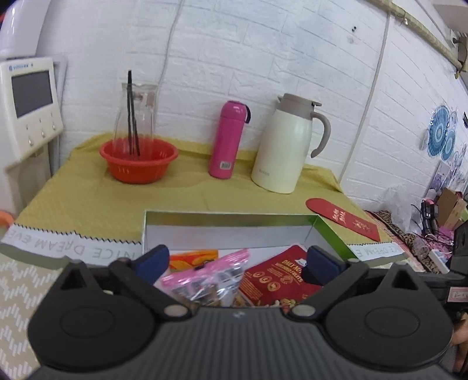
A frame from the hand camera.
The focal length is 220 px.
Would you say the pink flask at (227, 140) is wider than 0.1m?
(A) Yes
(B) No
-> B
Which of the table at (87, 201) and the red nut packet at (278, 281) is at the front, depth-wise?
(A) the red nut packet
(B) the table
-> A
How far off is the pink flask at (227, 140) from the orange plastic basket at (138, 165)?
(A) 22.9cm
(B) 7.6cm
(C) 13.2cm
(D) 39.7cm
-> A
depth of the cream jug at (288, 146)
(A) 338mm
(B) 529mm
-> B
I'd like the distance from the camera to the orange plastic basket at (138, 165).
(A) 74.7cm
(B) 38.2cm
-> B
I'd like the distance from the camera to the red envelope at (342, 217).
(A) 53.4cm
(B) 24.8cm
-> A
